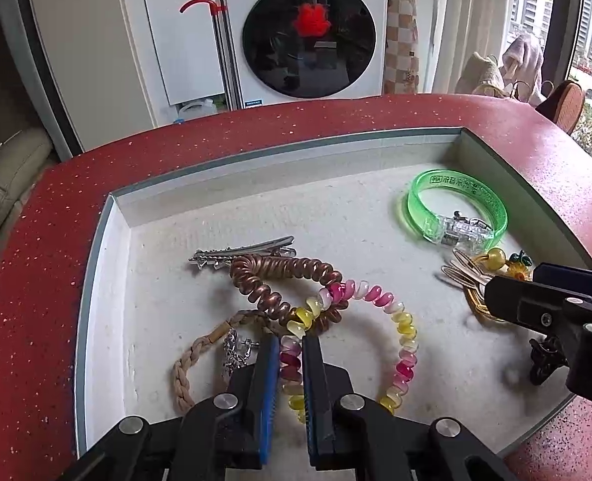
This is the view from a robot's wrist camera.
The distance from the camera to point (428, 135) is 228 millimeters.
Between point (417, 57) and the brown coil at (283, 281), the lens is nearest to the brown coil at (283, 281).
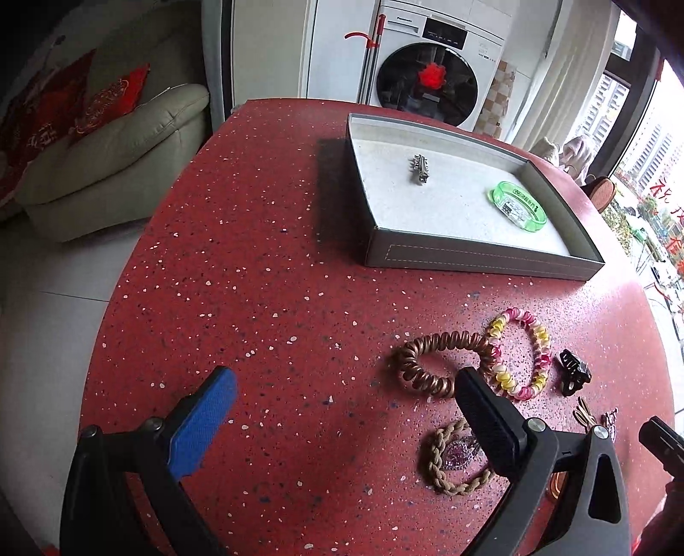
The distance from the camera to the purple charm at (452, 458) is 116 millimeters.
Between point (161, 180) and point (275, 324), the lens is nearest to point (275, 324).
